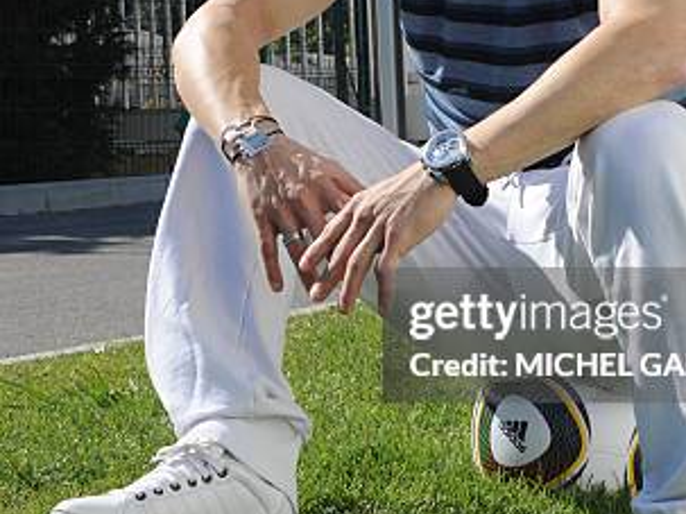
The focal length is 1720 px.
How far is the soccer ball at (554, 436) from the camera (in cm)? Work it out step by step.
Edges: (470, 430), (637, 439)
Actual size ≈ 32.4 cm
Size in the image = sqrt((637 - 470)^2 + (439 - 430)^2) = 167 px
Depth = focal length * actual size / size in the image = 1720 * 32.4 / 167 = 333.7 cm
